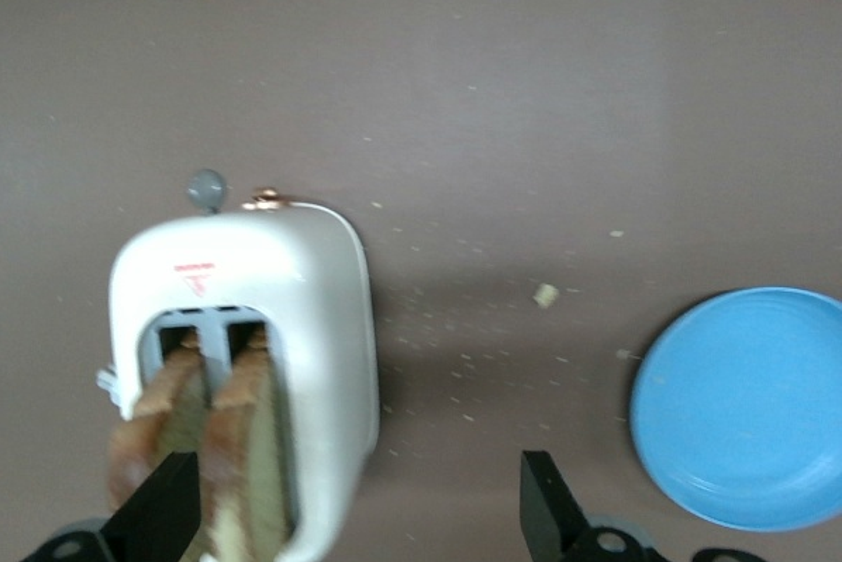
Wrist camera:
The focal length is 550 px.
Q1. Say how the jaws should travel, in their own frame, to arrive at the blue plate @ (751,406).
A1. The fingertips will meet the blue plate @ (751,406) after a gripper-frame move of 29.8 cm right, 8.3 cm down and 26.9 cm forward.

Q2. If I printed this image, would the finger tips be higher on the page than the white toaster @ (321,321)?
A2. No.

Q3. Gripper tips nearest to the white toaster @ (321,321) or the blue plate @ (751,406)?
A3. Of the white toaster @ (321,321) and the blue plate @ (751,406), the manipulator's fingertips sit nearer to the white toaster.

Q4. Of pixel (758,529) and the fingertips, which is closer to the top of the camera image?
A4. The fingertips are nearer the top of the camera image than pixel (758,529).

